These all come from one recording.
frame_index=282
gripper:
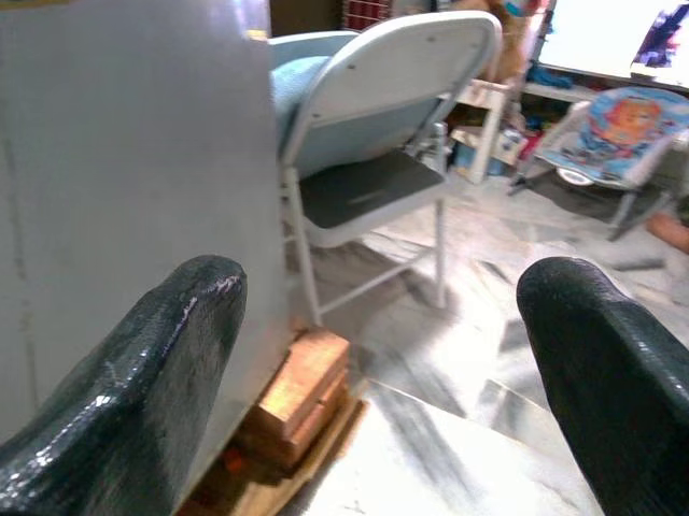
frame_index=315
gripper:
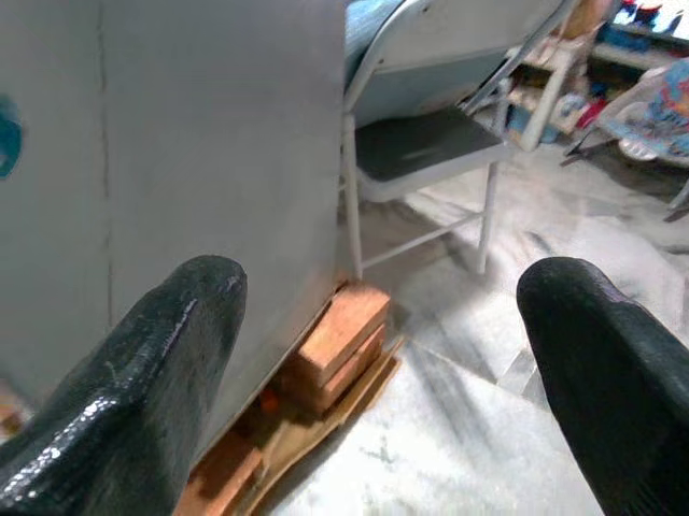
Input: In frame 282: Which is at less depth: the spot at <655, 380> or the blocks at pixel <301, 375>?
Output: The spot at <655, 380>
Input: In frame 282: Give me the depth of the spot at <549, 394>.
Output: 0.092 m
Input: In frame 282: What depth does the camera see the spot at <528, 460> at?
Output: 0.868 m
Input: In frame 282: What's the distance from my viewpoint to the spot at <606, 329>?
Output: 0.072 m
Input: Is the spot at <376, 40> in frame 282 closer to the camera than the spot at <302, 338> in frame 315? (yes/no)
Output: Yes
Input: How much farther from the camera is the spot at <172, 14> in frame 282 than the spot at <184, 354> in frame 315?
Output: 0.283 m
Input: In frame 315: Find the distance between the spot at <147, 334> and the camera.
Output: 0.065 m
